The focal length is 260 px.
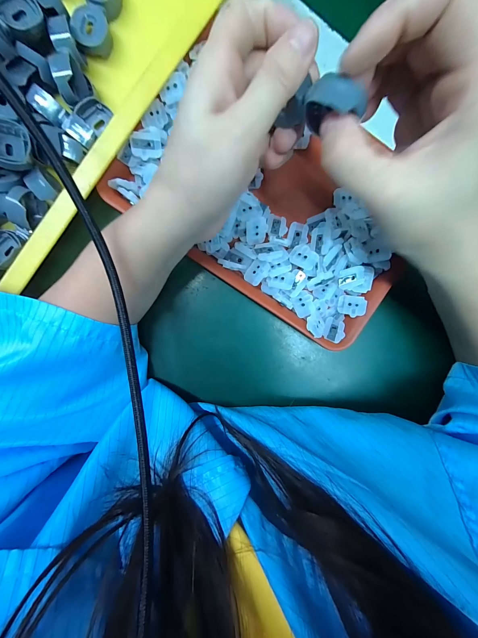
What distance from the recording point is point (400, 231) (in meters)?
0.133

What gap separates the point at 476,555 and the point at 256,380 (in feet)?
0.561

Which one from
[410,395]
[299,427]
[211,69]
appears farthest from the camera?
[410,395]

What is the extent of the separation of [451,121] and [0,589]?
263mm

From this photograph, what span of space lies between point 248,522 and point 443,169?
8.20 inches

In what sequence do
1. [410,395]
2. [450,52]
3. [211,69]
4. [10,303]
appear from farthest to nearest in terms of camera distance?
[410,395] → [10,303] → [211,69] → [450,52]

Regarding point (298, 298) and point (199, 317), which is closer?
point (298, 298)

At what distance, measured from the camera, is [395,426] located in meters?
0.198

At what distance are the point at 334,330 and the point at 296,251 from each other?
2.80 inches

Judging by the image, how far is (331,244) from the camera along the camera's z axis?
0.203 metres

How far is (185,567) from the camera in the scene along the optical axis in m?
0.141

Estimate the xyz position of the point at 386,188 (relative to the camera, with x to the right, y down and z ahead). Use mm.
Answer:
(69, -60, 120)

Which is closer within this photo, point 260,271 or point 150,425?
point 150,425

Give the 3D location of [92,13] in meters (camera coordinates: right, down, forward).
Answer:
(-0.108, -0.224, 0.190)

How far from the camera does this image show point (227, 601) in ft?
0.445

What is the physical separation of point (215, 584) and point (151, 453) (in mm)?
77

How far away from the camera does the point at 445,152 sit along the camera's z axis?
111mm

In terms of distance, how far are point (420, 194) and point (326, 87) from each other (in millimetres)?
66

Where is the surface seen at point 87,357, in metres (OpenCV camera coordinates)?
(-0.099, 0.025, 0.170)

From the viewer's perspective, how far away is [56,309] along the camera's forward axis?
0.156 meters

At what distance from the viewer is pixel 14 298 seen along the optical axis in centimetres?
15.8

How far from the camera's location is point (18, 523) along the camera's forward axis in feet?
0.456

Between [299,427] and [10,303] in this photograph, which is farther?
[299,427]
